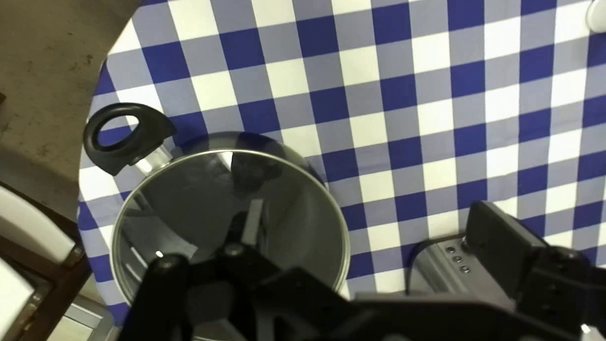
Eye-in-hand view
| depth of the toaster at (442, 276) | 45.1 cm. |
| depth reading for the lid at (193, 202) | 46.8 cm. |
| the point at (304, 330) vs the point at (29, 298) closest | The point at (304, 330). |
| the point at (457, 91) depth value | 45.8 cm. |
| farther from viewpoint the point at (425, 210) vs the point at (8, 174) | The point at (8, 174). |
| closest between the point at (488, 188) and the point at (3, 14) | The point at (488, 188). |
